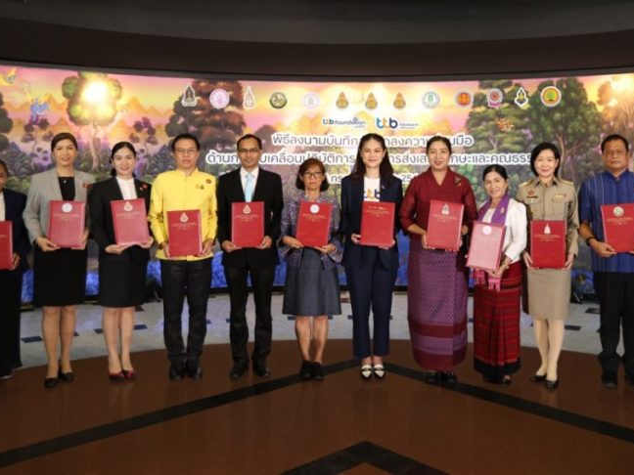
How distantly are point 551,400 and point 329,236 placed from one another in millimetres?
1715

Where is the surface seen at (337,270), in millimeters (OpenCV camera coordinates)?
(145, 226, 3602)

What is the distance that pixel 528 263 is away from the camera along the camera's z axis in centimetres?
325

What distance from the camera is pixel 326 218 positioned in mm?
3365

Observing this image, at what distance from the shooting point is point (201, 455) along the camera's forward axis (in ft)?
8.19

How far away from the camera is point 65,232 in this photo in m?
3.38

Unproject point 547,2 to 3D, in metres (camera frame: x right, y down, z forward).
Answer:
(2.27, -2.32, 4.99)

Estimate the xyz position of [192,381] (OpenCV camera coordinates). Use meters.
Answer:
(-0.84, 0.98, 3.60)

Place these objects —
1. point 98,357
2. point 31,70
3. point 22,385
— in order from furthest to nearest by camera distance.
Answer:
point 31,70, point 98,357, point 22,385

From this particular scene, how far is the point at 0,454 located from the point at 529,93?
674 cm

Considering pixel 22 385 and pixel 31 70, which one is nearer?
pixel 22 385

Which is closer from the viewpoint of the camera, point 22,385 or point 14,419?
point 14,419

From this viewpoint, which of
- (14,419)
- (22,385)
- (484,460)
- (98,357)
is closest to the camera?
(484,460)

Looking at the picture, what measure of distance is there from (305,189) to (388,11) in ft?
9.34

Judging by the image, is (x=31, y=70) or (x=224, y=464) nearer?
(x=224, y=464)

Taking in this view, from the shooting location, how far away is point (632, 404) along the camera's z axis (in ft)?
9.83

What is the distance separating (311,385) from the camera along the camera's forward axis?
3477 mm

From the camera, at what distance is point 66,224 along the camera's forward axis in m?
3.37

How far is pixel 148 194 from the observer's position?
3586 millimetres

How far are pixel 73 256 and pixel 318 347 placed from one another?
5.69 feet

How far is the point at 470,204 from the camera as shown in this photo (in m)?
3.30

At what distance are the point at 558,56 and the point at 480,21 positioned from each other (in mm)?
1201

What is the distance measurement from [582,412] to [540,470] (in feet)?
2.71
